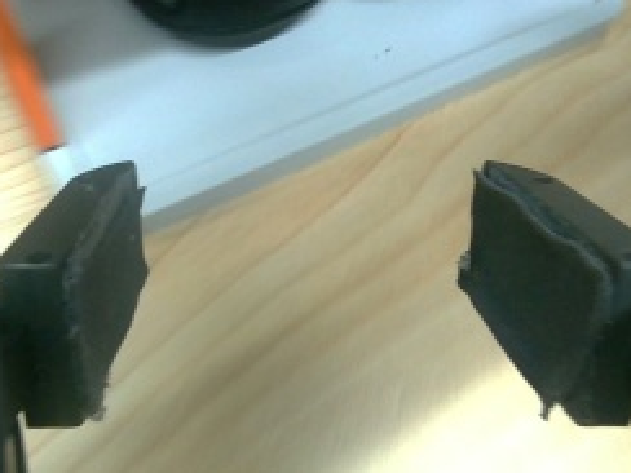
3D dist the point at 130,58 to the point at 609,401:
16.2 centimeters
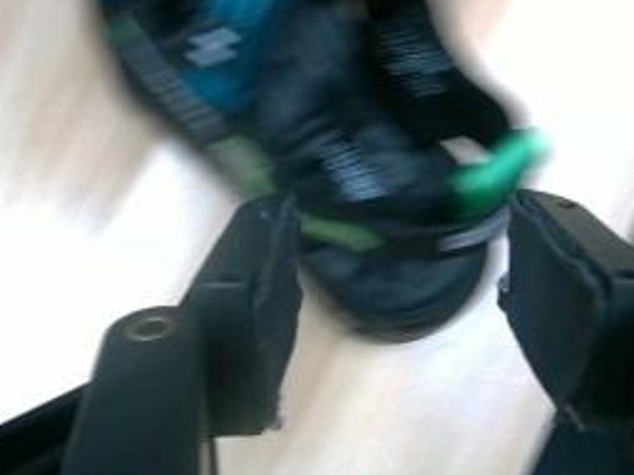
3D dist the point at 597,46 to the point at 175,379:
20.8 centimeters
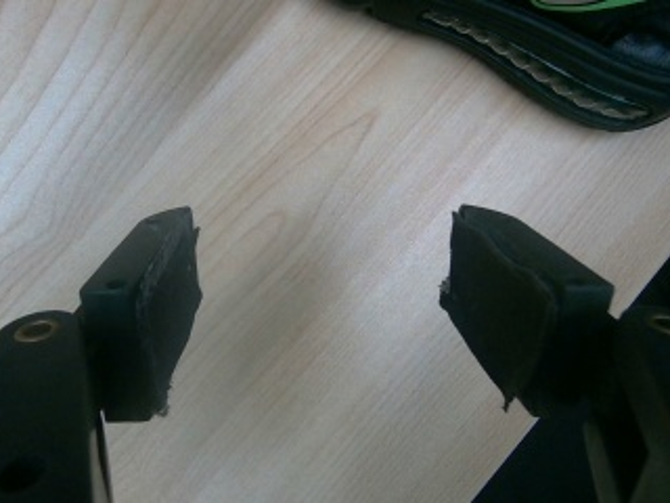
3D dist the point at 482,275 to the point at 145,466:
13.6 centimeters
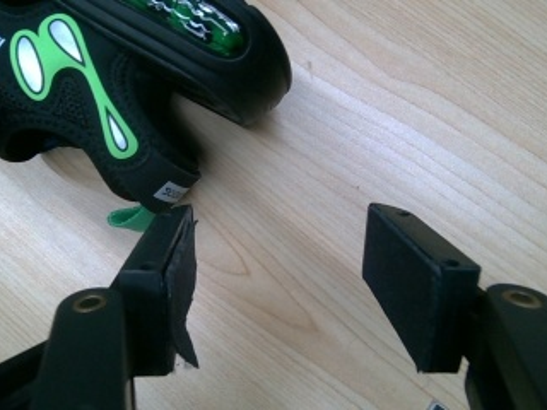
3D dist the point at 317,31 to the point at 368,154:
7.0 centimeters
